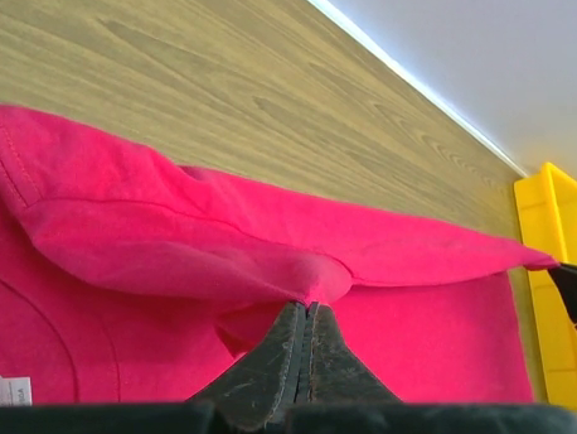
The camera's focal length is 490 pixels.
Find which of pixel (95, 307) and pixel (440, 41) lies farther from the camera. pixel (440, 41)
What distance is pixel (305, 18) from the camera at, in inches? 19.0 inches
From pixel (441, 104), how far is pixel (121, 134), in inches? 18.3 inches
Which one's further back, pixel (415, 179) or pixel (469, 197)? pixel (469, 197)
